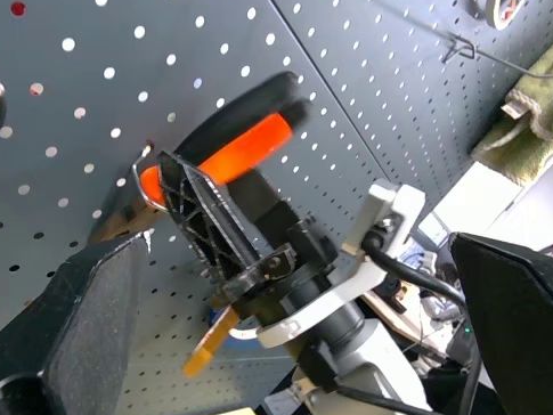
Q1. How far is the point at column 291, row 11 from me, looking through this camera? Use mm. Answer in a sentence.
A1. From the viewpoint of this photo, the point at column 291, row 11 is 273 millimeters away.

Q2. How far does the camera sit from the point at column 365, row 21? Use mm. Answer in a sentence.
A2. Measured from the camera, the point at column 365, row 21 is 332 millimeters away.

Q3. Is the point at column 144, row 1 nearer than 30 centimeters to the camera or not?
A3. Yes.

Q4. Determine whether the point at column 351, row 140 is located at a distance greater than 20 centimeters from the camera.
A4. Yes.

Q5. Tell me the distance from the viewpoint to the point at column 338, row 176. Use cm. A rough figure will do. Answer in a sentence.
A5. The distance from the camera to the point at column 338, row 176 is 46 centimeters.

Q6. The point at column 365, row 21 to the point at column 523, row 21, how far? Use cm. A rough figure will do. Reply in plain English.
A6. Straight-line distance, the point at column 365, row 21 to the point at column 523, row 21: 35 centimeters.

